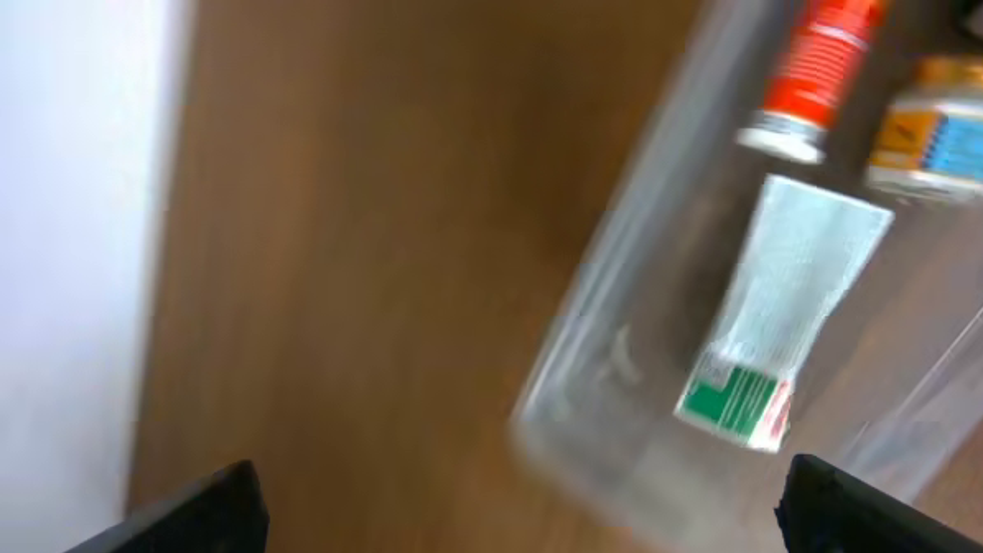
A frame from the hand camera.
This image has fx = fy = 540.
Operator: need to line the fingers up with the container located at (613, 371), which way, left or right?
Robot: right
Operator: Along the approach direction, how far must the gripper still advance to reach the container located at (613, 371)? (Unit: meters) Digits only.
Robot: 0.188
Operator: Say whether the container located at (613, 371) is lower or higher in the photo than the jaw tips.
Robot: higher
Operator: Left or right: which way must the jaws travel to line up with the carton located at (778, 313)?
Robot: right
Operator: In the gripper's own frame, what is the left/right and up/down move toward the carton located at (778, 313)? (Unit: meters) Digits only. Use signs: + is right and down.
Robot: (0.113, 0.041)
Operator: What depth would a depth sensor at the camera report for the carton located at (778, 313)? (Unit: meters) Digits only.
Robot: 0.242
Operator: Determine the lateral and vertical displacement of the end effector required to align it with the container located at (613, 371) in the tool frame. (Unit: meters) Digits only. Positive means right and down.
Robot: (0.048, 0.102)
